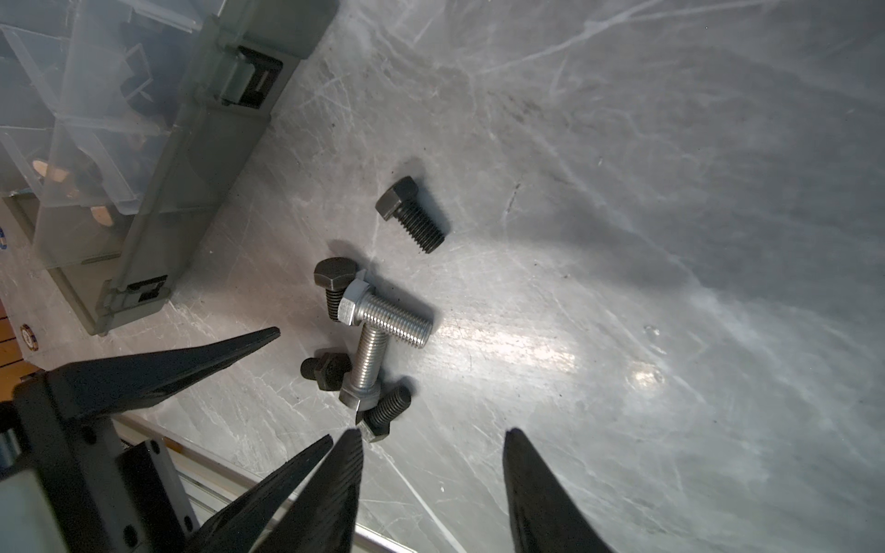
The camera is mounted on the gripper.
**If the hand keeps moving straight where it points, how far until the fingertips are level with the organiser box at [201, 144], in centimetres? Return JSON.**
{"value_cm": 10.9}

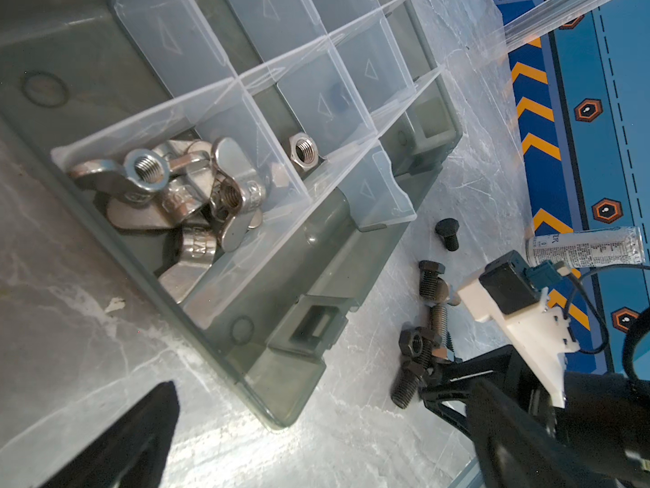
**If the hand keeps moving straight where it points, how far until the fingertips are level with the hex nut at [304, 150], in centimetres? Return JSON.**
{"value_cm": 15.2}

